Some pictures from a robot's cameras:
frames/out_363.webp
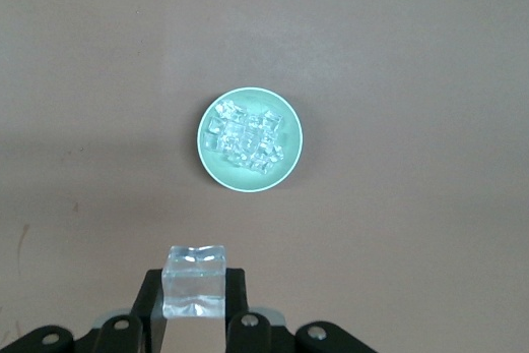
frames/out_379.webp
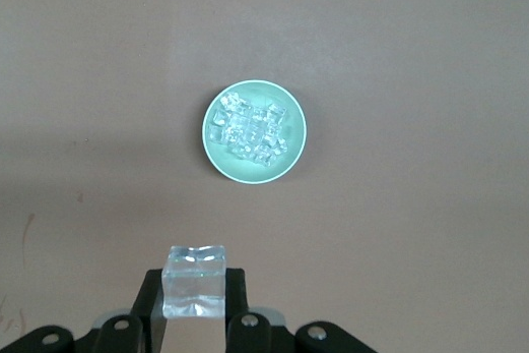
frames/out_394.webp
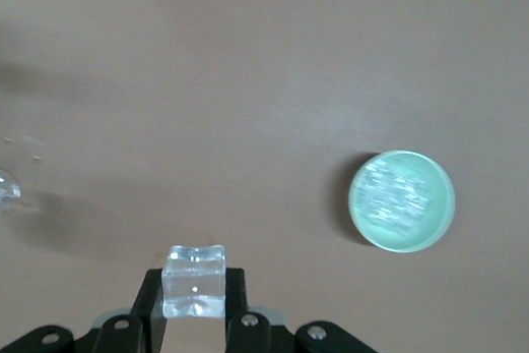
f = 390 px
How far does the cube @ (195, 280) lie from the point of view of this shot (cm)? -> ~14.5 centimeters
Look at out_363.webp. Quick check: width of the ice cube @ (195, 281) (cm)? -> ~2.3 centimeters
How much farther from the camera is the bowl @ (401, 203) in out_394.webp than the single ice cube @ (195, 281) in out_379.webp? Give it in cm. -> 40.4 centimeters
